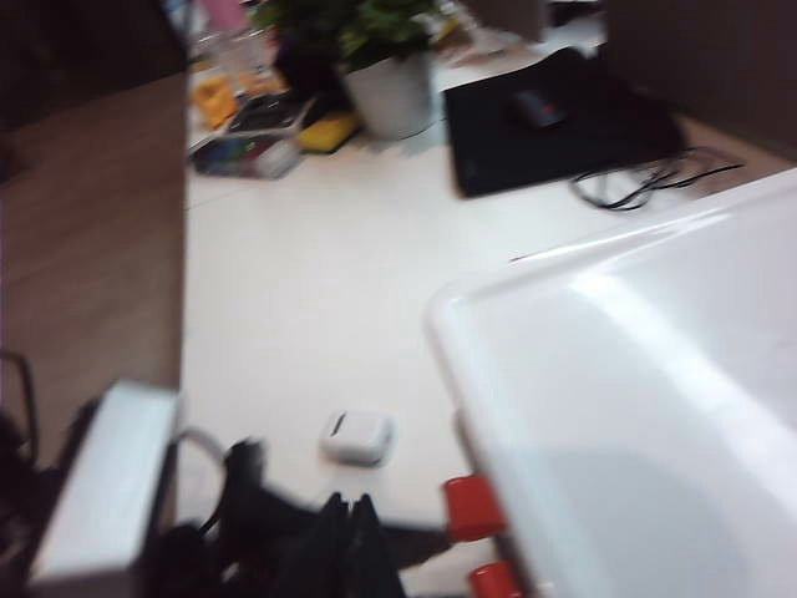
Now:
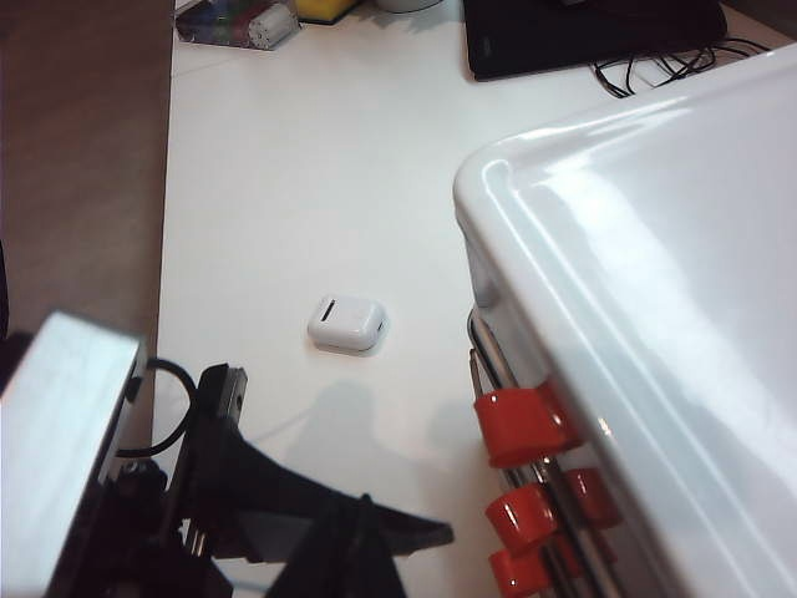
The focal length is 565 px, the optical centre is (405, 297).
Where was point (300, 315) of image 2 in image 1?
[312, 431]
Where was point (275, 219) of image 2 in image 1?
[286, 337]
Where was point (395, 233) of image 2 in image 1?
[398, 345]
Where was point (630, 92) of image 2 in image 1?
[605, 202]
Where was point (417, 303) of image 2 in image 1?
[422, 412]
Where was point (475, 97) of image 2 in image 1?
[464, 215]
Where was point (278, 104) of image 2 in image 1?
[286, 228]
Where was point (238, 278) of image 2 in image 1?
[253, 396]
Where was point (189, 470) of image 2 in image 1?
moved
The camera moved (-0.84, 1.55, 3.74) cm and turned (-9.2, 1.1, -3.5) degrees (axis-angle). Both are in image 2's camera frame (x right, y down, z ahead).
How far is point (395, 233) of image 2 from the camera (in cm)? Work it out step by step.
Match in image 1: (398, 345)
Lens distortion: small
Without the rotation = (398, 345) rotated by (9.2, -1.1, 3.5) degrees = (387, 253)
Shift in y = 253 − 233 = 20 px
Pixels from centre = 253 − 297 = -44 px
Depth = (focal length × move down − pixels from centre × move ahead) ÷ shift = (565 × 1.55 − (-44) × 3.74) ÷ 20 = (875.75 − (-164.56)) ÷ 20 = 1040.31 ÷ 20 = 52.0 cm
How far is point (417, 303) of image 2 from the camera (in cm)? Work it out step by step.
Match in image 1: (422, 412)
Lens distortion: small
Without the rotation = (422, 412) rotated by (9.2, -1.1, 3.5) degrees = (407, 320)
Shift in y = 320 − 303 = 17 px
Pixels from centre = 320 − 297 = 23 px
Depth = (focal length × move down − pixels from centre × move ahead) ÷ shift = (565 × 1.55 − 23 × 3.74) ÷ 17 = (875.75 − 86.02) ÷ 17 = 789.73 ÷ 17 = 46.5 cm
